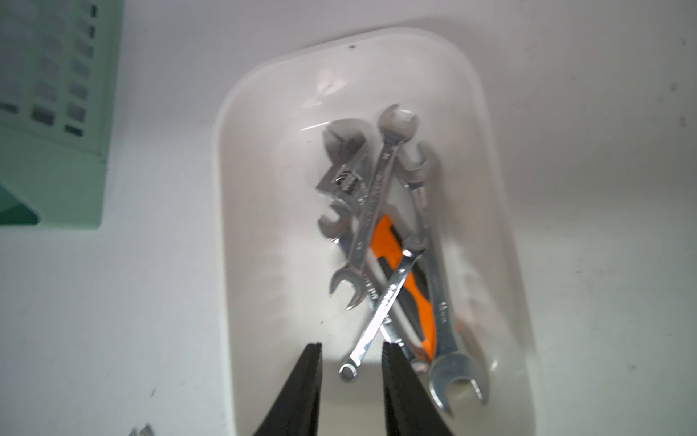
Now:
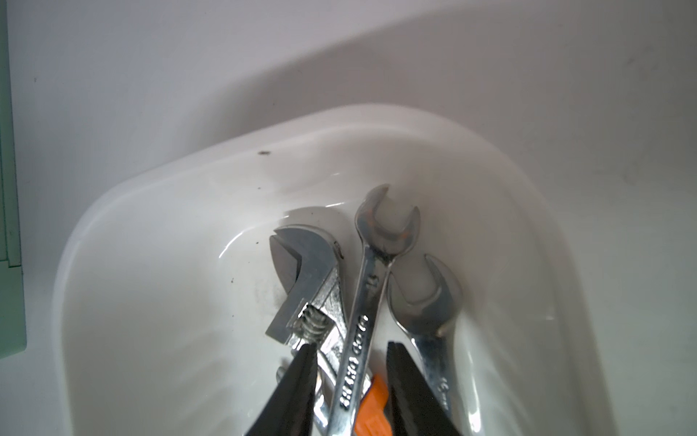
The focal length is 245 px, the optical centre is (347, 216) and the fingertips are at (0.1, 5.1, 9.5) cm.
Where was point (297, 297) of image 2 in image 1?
[339, 164]
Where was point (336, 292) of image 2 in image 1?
[363, 163]
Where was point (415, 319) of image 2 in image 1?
[408, 177]
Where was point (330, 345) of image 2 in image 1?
[357, 195]
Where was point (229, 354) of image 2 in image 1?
[281, 215]
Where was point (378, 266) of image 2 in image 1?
[387, 146]
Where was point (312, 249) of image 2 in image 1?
[352, 135]
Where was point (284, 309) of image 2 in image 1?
[329, 172]
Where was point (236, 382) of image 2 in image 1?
[284, 234]
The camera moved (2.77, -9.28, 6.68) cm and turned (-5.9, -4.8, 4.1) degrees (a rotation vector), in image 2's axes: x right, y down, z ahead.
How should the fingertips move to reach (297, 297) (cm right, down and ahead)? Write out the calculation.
Match in image 1: (339, 164)
Lens distortion: small
Without the rotation = (339, 164) rotated by (5.9, 4.8, -4.1) degrees = (355, 137)
Parallax in y = 137 - 297 = -160 px
Pixels from centre = 137 - 216 = -79 px
Depth = (focal length * move down - pixels from centre * move ahead) / parallax = (245 * (-9.28) - (-79) * 6.68) / (-160) = (-2273.6 - (-527.72)) / (-160) = -1745.88 / (-160) = 10.9 cm
Right of the camera ≈ -2.3 cm
Down from the camera ≈ 3.4 cm
Offset = (right, down, depth) - fingertips = (-2.3, 3.4, 10.9) - (0.1, 5.1, 9.5) = (-2.4, -1.7, 1.4) cm
Would closing now pinch that exact spot? no
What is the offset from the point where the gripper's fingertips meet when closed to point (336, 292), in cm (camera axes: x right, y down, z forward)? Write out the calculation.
Match in image 1: (363, 163)
Lens distortion: small
Without the rotation = (363, 163) rotated by (5.9, 4.8, -4.1) degrees = (380, 134)
Parallax in y = 134 - 292 = -158 px
Pixels from centre = 134 - 216 = -82 px
Depth = (focal length * move down - pixels from centre * move ahead) / parallax = (245 * (-9.28) - (-82) * 6.68) / (-158) = (-2273.6 - (-547.76)) / (-158) = -1725.84 / (-158) = 10.9 cm
Right of the camera ≈ -0.5 cm
Down from the camera ≈ 3.2 cm
Offset = (right, down, depth) - fingertips = (-0.5, 3.2, 10.9) - (0.1, 5.1, 9.5) = (-0.6, -1.9, 1.4) cm
Would closing now pinch that exact spot? no
